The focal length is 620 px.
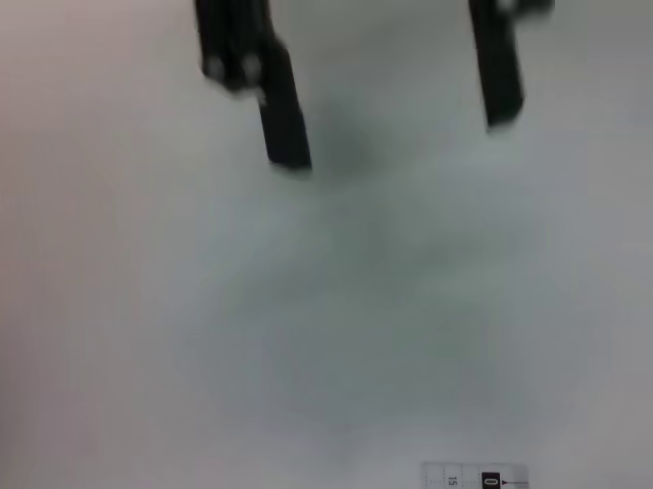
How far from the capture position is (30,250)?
0.261 metres

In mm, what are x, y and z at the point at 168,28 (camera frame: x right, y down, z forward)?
(-73, -106, 303)

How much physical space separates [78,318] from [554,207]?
0.644 feet

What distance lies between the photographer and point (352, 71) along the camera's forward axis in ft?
0.941

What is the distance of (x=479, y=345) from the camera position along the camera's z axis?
234mm

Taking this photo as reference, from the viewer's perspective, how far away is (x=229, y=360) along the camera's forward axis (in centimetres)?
23.7

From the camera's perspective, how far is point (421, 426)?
0.733 ft

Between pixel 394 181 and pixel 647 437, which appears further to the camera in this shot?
pixel 394 181

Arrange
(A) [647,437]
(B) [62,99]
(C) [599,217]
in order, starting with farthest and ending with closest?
(B) [62,99], (C) [599,217], (A) [647,437]

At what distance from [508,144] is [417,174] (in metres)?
0.041

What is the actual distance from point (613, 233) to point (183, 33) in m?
0.214

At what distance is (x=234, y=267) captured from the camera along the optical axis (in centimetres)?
25.2

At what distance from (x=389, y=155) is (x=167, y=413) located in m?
0.138

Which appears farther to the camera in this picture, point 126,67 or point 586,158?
point 126,67

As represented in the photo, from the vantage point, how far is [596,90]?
27.5 cm

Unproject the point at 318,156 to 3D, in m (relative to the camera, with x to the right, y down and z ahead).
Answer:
(0.000, -0.040, 0.271)

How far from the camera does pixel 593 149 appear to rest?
264mm

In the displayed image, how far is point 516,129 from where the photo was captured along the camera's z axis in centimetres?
27.0

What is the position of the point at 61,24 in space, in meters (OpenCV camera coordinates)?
(-0.126, -0.109, 0.308)

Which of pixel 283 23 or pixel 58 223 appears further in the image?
pixel 283 23

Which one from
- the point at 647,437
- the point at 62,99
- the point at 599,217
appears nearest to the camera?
the point at 647,437

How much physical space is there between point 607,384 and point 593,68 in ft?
0.463

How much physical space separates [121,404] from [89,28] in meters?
0.185
